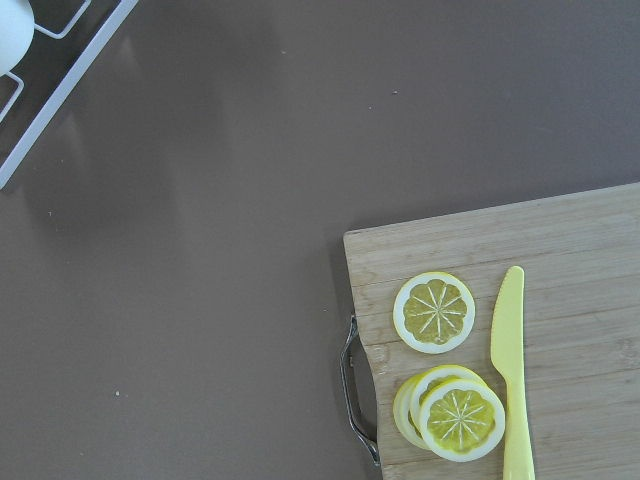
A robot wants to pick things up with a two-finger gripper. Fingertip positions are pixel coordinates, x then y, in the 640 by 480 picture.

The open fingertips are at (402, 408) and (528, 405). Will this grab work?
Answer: No

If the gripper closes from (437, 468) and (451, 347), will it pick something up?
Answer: Yes

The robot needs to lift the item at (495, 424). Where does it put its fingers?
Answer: [[437, 354], [457, 466]]

